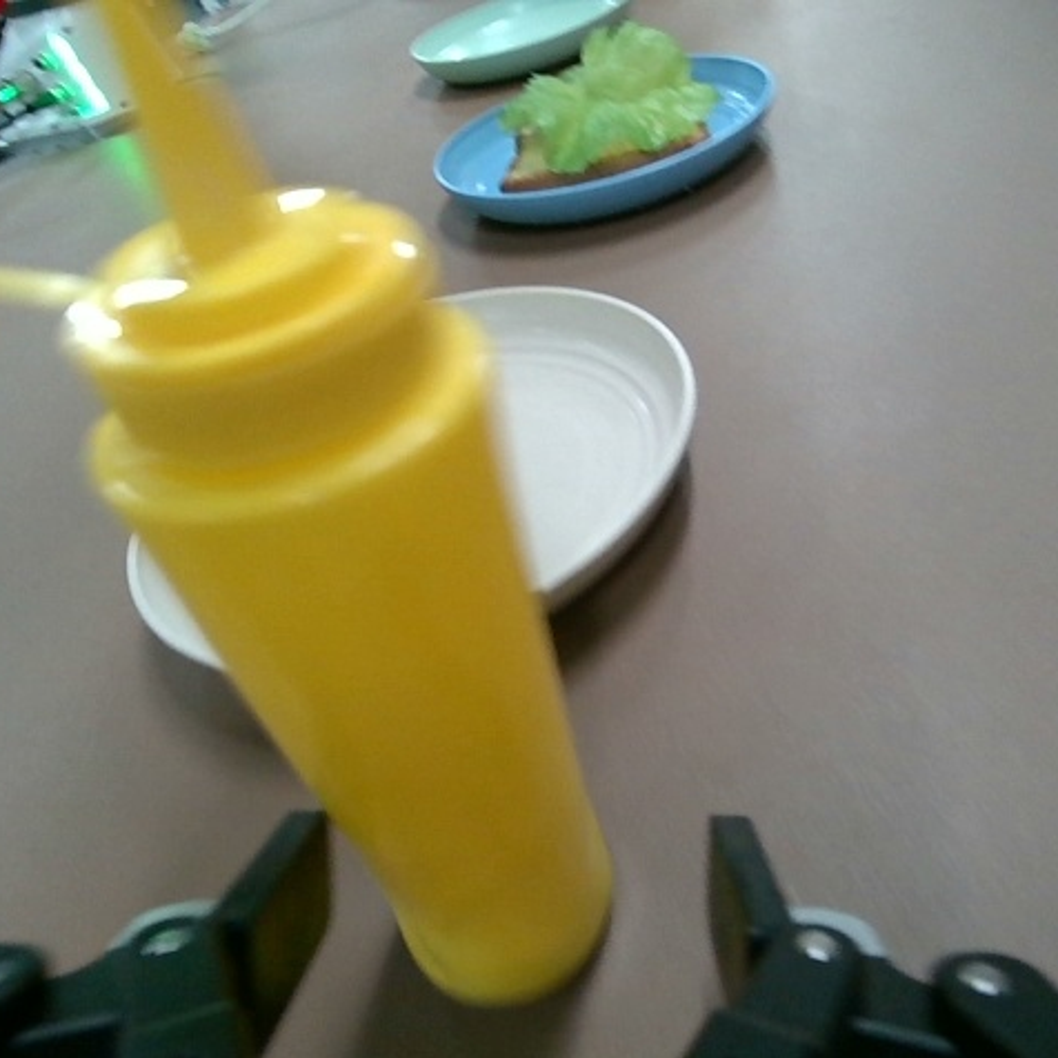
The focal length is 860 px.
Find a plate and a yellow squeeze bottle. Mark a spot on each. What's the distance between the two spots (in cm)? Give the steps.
Plate: at (592, 372), depth ≈ 32.4 cm
Yellow squeeze bottle: at (292, 445), depth ≈ 8.5 cm
Gap across the image ≈ 6.2 cm
Depth gap = 32.4 − 8.5 = 23.9 cm
Distance = √(gap across the image² + depth gap²) = √(6.2² + 23.9²) = 24.7 cm
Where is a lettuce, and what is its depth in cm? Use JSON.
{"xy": [632, 94], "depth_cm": 46.7}
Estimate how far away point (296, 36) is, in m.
1.051
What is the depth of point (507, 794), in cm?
13.0
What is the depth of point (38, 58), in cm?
91.6
